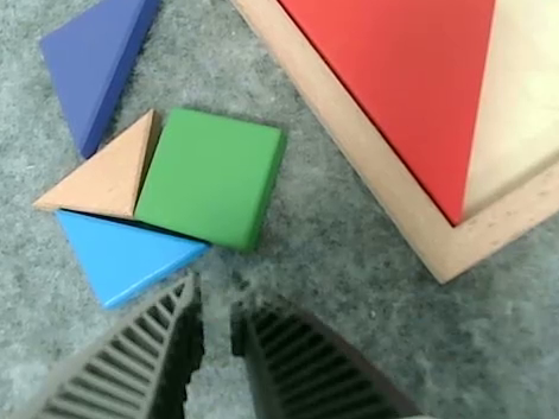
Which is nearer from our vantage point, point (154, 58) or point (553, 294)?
point (553, 294)

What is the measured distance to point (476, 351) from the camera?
0.140 m

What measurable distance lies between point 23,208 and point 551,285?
160mm

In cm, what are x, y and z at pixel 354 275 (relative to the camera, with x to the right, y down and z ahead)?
(2.1, 1.8, 14.9)

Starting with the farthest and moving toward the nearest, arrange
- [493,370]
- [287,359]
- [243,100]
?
[243,100], [493,370], [287,359]

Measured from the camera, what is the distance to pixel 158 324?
0.372 feet

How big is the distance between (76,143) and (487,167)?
12.2 cm

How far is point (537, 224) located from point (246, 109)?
3.47 inches

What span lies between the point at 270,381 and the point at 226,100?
0.100 metres

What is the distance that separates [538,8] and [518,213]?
0.196 ft

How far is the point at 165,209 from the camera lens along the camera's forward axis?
15.1 cm

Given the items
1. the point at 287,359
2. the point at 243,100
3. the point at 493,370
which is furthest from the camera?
the point at 243,100

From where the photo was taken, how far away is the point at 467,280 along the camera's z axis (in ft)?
0.472

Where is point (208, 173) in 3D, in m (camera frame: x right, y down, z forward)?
(-0.020, -0.010, 0.151)

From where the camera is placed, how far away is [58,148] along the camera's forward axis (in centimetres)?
17.8

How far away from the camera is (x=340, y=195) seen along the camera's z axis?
0.155 metres

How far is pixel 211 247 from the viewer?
0.159 metres

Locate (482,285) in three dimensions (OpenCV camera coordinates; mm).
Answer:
(53, 20, 143)

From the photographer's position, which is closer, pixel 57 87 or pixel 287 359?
pixel 287 359

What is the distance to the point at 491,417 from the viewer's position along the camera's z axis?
0.136 metres

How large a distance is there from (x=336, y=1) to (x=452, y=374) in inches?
4.28

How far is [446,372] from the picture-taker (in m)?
0.140

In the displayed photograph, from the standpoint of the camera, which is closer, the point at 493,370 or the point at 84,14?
the point at 493,370
